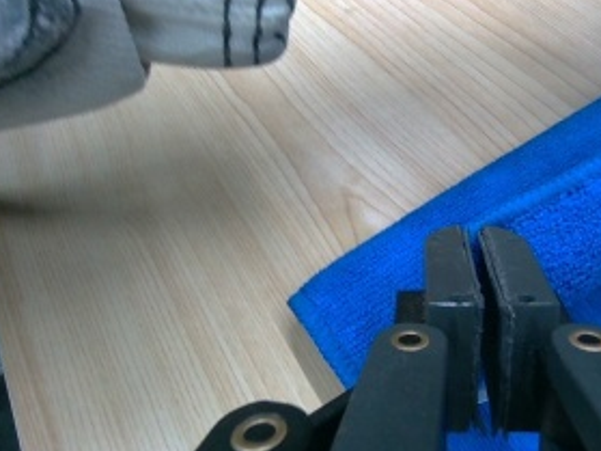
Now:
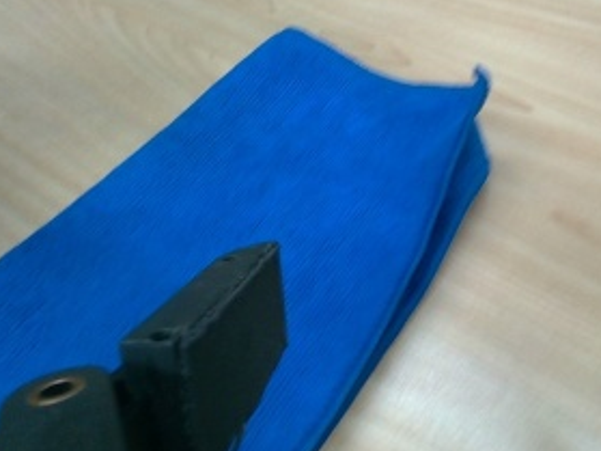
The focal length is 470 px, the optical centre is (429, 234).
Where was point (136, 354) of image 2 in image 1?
on the gripper
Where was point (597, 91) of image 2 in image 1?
out of view
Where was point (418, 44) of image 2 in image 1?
out of view
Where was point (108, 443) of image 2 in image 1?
on the gripper
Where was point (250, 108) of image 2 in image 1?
out of view
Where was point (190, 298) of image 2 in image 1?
on the gripper
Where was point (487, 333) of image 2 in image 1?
out of view
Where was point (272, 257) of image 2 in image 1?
on the gripper
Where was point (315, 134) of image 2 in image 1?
out of view
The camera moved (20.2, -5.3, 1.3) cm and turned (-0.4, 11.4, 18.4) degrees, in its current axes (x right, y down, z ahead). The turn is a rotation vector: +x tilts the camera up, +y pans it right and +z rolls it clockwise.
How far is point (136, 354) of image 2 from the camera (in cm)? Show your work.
Same point in image 1: it moves with the camera, so can't triangulate
Estimated depth ≈ 6.1 cm
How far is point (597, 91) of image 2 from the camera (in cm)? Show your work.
Same point in image 1: out of view, so can't triangulate
Estimated depth ≈ 23.8 cm
